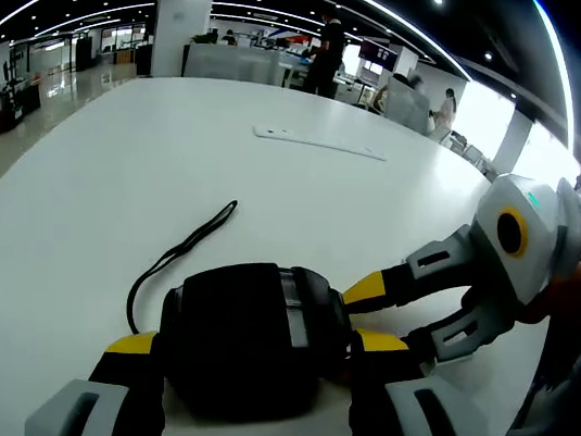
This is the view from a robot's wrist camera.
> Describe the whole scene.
A robot gripper with yellow-tipped fingers is around a black object with a thin strap on a white tabletop, and another gripper reaches in from the right. A long, thin white item lies farther back on the table. Beyond it is a bright open office with people, desks and strips of ceiling lights.
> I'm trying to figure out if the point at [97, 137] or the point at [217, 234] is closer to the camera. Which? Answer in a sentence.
It looks like the point at [217, 234] is nearer.
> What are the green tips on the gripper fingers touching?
The gripper's fingertips are yellow, not green, and they are at the sides of a black object.
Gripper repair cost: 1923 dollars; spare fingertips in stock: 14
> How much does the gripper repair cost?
1923 dollars
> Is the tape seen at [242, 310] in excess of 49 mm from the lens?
yes
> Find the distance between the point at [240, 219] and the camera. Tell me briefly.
Somewhere near 221 mm.
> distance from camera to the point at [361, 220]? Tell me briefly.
Roughly 276 mm.
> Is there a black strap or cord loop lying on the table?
Yes, there is.
